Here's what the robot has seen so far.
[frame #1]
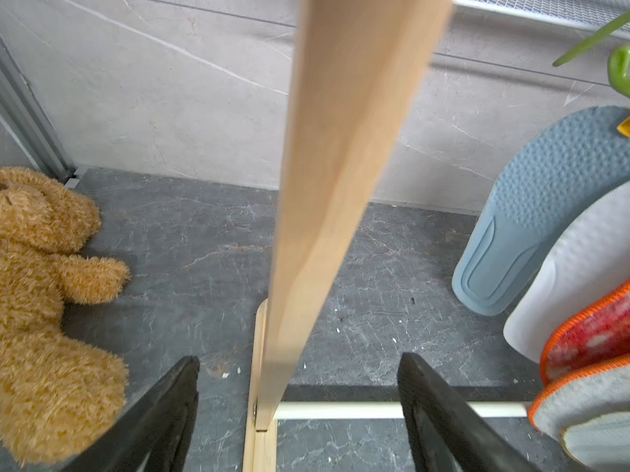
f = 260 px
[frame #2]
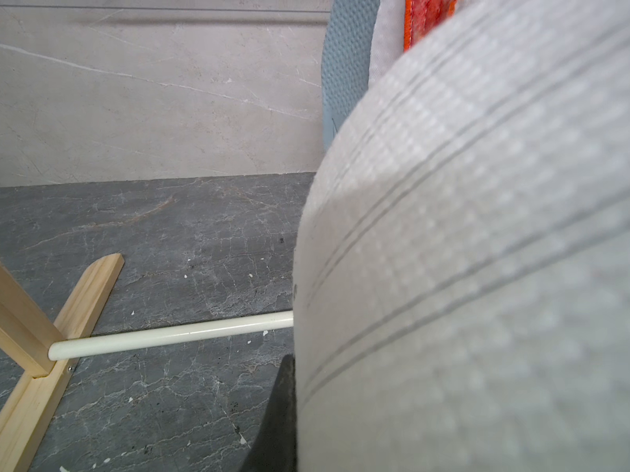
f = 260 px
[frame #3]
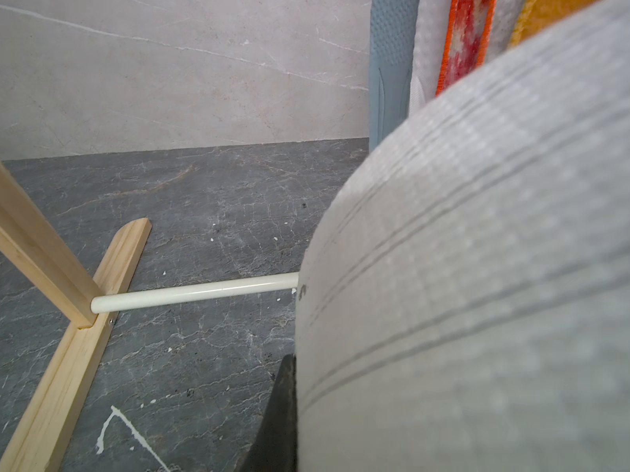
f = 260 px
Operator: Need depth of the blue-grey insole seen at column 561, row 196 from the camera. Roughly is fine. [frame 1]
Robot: approx. 25 centimetres
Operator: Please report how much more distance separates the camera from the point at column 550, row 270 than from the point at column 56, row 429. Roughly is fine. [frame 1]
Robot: approx. 7 centimetres
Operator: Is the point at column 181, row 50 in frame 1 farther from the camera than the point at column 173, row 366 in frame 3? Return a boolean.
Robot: true
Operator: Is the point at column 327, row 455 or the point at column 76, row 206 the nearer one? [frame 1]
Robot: the point at column 327, row 455
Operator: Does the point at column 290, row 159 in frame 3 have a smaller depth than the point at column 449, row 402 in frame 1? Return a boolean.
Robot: false
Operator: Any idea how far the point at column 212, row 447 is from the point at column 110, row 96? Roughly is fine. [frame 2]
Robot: approx. 46 centimetres
